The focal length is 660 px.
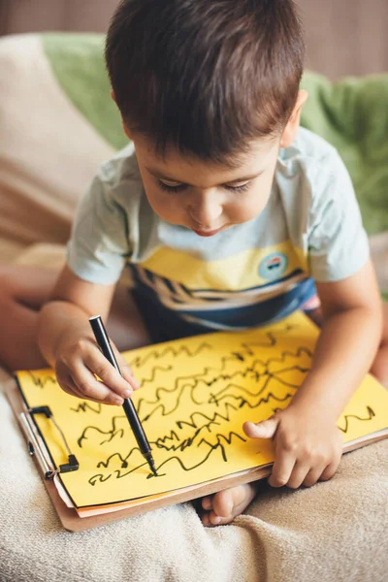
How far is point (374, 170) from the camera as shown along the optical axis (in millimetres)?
1088

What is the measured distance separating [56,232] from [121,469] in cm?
58

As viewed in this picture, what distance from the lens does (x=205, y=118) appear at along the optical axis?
20.9 inches

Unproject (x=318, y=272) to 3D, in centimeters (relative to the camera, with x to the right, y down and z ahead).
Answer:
(15, -2, 77)

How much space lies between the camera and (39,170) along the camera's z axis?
1.10 m

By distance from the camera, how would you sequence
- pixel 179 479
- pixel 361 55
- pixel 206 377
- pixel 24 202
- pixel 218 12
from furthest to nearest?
1. pixel 361 55
2. pixel 24 202
3. pixel 206 377
4. pixel 179 479
5. pixel 218 12

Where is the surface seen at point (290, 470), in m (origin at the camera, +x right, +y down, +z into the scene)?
(0.09, 0.18, 0.64)

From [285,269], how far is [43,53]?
603mm

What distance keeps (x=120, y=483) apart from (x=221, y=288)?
0.29 metres

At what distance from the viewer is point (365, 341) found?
0.74 meters

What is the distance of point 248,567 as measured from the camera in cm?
62

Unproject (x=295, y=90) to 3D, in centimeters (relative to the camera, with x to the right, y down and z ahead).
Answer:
(9, -18, 59)

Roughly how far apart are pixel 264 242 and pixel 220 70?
0.96 ft

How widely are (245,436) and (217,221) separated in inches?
8.8

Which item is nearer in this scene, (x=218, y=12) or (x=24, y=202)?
(x=218, y=12)

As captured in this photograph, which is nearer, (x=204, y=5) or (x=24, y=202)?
(x=204, y=5)

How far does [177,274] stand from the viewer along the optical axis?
81 centimetres

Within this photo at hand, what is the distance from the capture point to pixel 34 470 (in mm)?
675

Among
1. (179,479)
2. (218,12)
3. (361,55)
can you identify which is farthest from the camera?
(361,55)

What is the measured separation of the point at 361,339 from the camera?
741 millimetres

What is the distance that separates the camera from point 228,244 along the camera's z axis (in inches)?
30.6

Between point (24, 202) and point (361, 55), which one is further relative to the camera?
point (361, 55)
